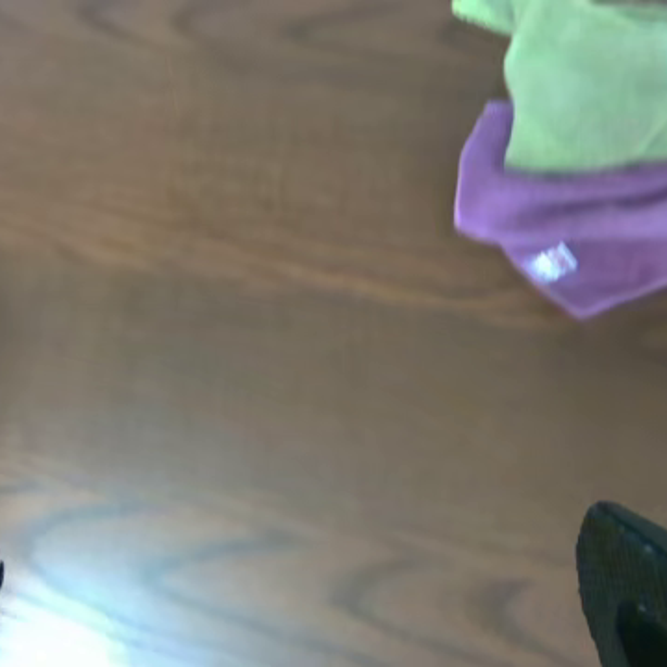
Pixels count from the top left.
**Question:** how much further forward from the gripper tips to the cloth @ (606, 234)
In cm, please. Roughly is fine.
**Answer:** 35 cm

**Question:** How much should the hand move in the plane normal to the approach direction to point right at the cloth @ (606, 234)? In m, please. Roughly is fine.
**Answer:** 0.23 m to the right, then 0.04 m down

